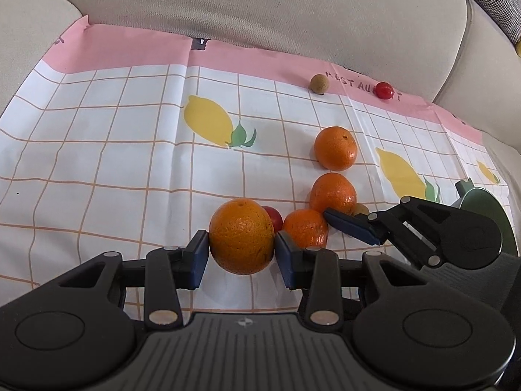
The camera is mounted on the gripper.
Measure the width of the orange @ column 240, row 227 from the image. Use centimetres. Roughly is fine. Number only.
3

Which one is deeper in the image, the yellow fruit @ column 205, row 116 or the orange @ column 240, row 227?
yellow fruit

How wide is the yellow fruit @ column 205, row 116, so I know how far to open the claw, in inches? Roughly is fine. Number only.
2

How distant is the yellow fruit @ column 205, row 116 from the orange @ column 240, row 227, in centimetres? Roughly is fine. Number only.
17

